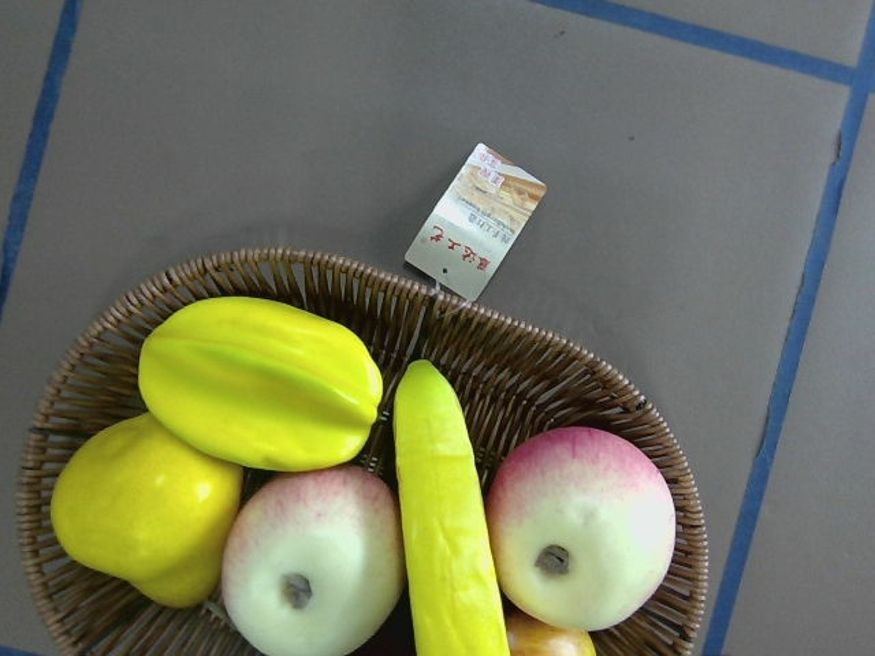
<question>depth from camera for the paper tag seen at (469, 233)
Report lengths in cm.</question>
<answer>31.4 centimetres</answer>
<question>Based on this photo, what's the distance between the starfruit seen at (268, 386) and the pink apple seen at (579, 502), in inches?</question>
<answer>5.1 inches</answer>
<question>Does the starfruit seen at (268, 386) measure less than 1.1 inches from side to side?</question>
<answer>no</answer>
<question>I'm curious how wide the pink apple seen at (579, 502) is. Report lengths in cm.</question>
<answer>7.5 centimetres</answer>
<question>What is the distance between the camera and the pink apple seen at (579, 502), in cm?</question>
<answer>24.3 centimetres</answer>
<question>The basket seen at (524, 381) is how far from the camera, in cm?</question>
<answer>30.8 centimetres</answer>
